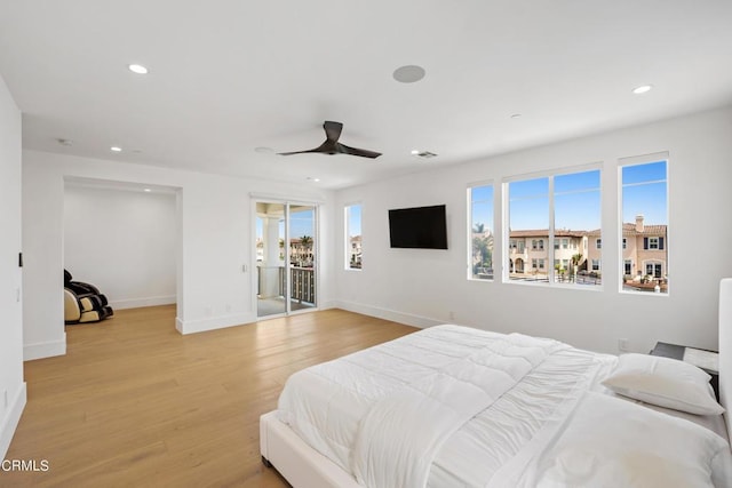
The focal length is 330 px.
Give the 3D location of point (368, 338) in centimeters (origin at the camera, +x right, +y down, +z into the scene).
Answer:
(4, 145, 497)

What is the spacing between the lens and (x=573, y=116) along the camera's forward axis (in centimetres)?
318

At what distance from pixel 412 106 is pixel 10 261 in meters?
3.50

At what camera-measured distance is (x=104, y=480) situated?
79.2 inches

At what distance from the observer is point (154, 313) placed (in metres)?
6.78

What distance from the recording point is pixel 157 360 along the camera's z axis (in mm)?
4070

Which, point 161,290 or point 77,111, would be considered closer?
point 77,111

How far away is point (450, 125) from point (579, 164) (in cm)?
178

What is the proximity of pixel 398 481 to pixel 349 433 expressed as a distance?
0.35 metres

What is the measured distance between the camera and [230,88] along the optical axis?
260 cm

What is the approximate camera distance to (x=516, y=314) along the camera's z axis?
4.46 m

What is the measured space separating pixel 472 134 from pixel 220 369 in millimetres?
3974

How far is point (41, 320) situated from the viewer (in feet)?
13.7

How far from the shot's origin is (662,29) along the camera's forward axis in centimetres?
190

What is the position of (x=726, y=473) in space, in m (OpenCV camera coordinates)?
(1.36, 0.87, 1.23)

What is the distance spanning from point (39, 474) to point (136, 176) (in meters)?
4.05

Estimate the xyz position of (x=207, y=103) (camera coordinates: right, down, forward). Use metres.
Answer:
(-1.39, -1.24, 2.86)

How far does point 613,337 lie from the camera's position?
3.67 meters

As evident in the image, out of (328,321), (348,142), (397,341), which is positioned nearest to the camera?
(397,341)

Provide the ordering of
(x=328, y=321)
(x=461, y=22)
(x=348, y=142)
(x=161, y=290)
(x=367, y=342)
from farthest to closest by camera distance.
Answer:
(x=161, y=290) > (x=328, y=321) > (x=367, y=342) > (x=348, y=142) > (x=461, y=22)

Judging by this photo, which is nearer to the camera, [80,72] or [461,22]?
[461,22]

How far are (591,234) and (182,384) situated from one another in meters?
4.92

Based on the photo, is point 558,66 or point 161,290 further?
point 161,290
